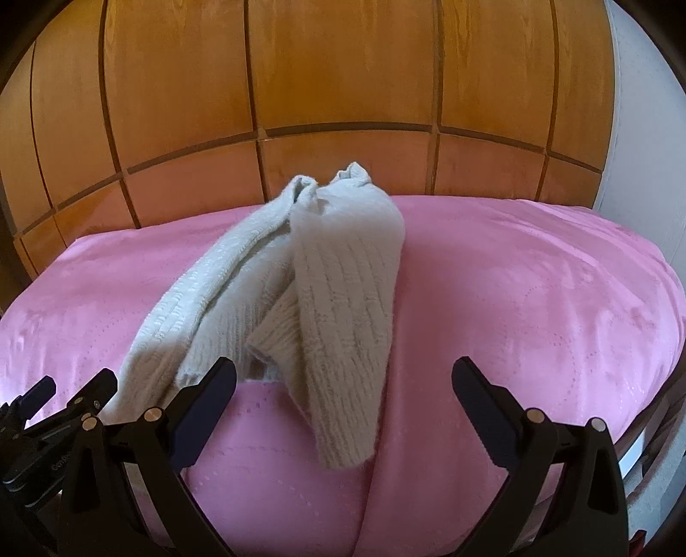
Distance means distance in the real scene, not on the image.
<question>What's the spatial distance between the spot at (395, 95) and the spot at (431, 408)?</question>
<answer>I get 484 mm.</answer>
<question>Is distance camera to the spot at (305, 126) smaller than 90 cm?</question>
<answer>yep</answer>
